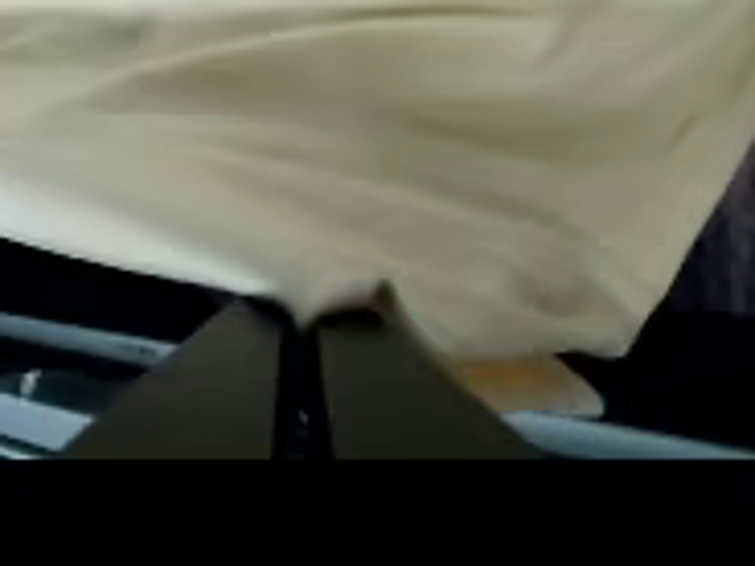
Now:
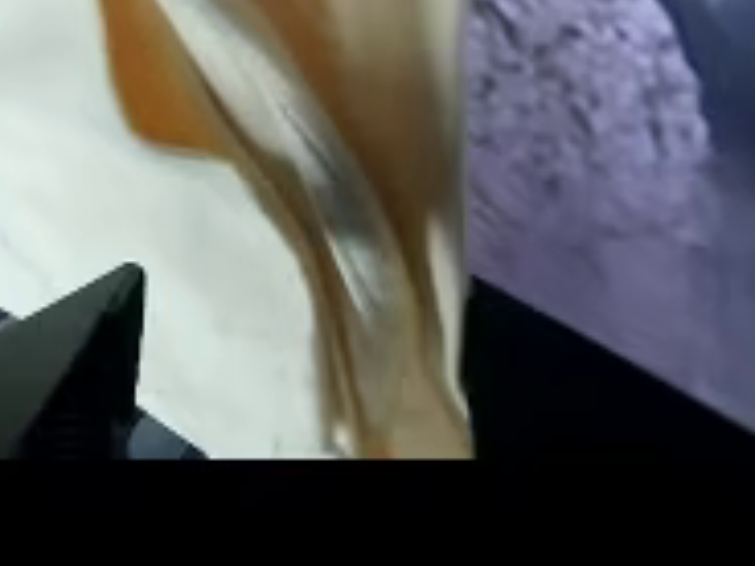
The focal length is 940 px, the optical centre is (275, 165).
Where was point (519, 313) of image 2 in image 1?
on the gripper
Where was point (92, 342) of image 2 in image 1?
on the gripper
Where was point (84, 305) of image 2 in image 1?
on the gripper
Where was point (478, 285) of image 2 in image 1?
on the gripper
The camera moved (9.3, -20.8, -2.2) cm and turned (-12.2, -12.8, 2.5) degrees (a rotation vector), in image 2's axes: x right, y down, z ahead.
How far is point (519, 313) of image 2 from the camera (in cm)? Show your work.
In image 1: it moves with the camera, so can't triangulate
Depth: about 14.0 cm
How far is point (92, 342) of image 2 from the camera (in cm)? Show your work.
In image 1: it moves with the camera, so can't triangulate
Depth: about 13.3 cm
